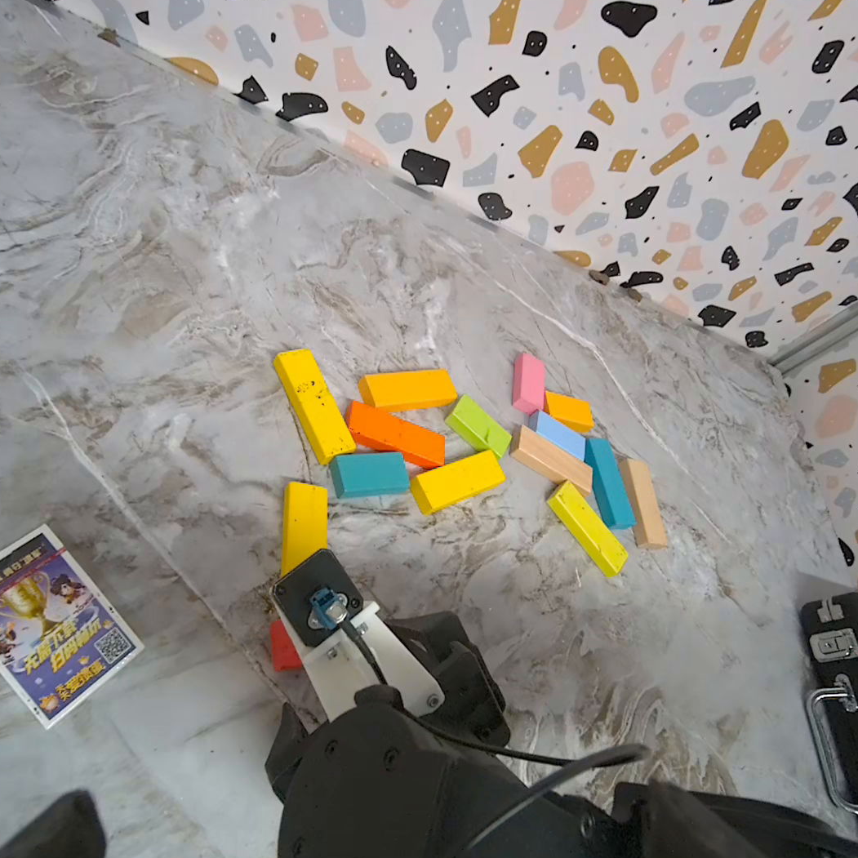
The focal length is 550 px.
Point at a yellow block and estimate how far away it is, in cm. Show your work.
Location: (300, 376)
Opposite edges: (289, 351), (338, 455)
Apparent span = √((338 - 289)² + (455 - 351)²) = 115 px
Physical span ≈ 8.9 cm
Depth = focal length × physical span / apparent span = 550 × 8.9 / 115 = 42.6 cm
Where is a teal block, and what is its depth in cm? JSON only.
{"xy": [366, 475], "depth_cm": 42.6}
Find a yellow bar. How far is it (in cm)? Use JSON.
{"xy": [474, 475], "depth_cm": 47.4}
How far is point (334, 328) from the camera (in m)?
0.48
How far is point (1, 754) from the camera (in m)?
0.28
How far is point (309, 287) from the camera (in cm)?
49.0
